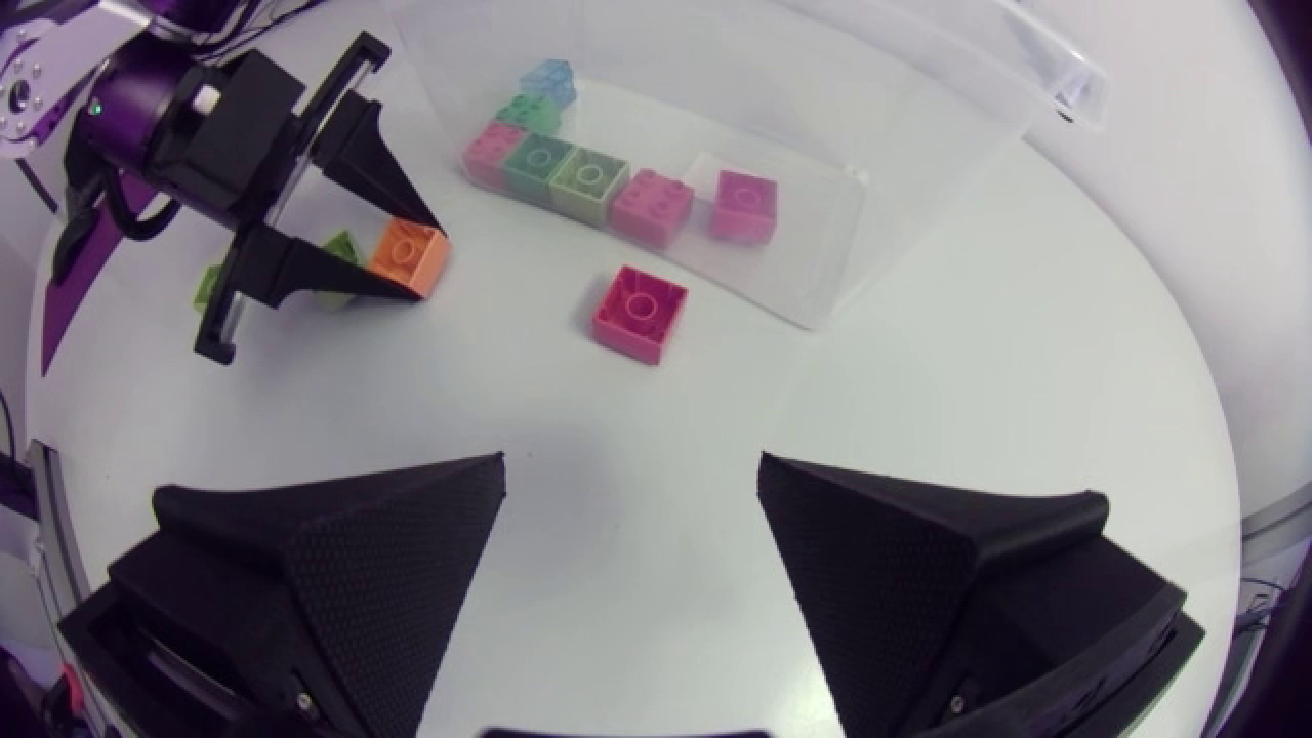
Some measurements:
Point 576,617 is 0.0 cm above the tabletop.
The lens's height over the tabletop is 19.2 cm.
